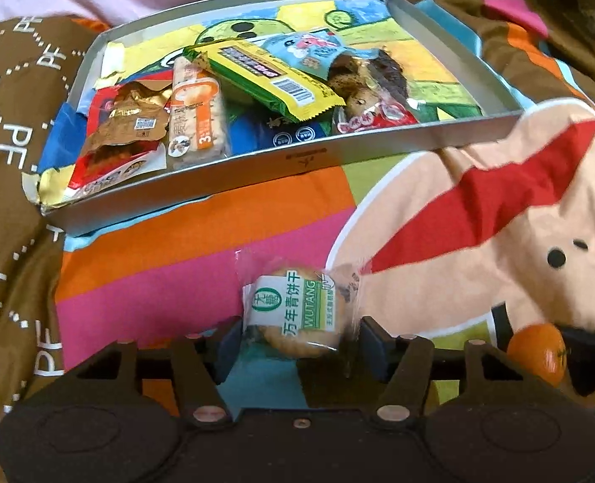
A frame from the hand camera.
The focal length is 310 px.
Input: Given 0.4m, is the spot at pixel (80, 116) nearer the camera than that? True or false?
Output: true
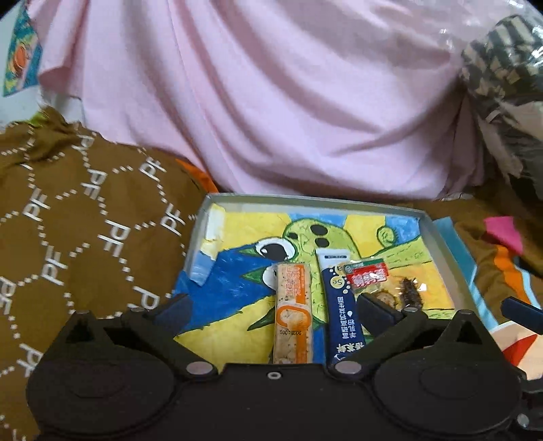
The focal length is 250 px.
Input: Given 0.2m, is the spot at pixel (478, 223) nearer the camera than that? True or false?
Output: false
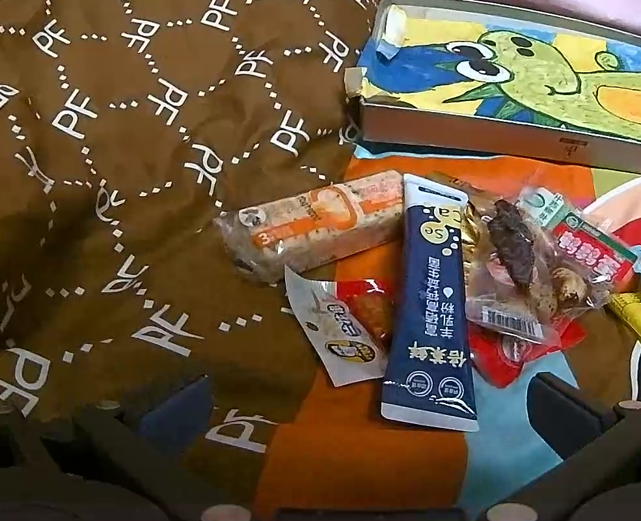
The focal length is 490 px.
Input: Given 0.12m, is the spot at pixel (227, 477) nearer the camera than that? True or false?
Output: false
